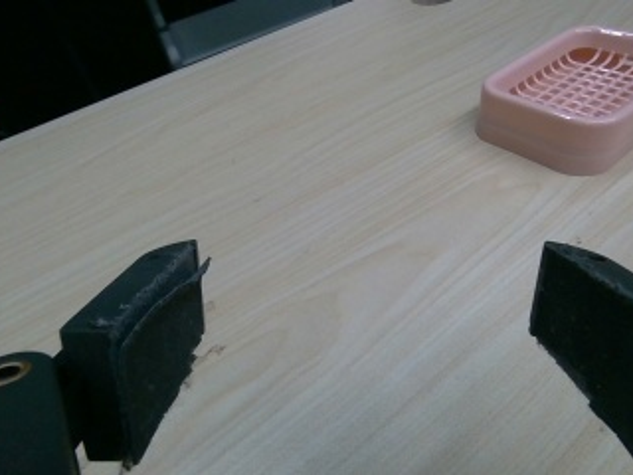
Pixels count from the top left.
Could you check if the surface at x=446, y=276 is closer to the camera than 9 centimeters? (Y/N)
N
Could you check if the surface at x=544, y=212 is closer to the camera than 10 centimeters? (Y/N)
N
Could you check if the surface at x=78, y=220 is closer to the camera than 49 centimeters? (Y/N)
Y
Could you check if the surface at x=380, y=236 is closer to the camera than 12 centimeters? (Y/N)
N
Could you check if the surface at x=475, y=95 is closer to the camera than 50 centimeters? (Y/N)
Y
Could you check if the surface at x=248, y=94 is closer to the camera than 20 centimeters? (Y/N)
N
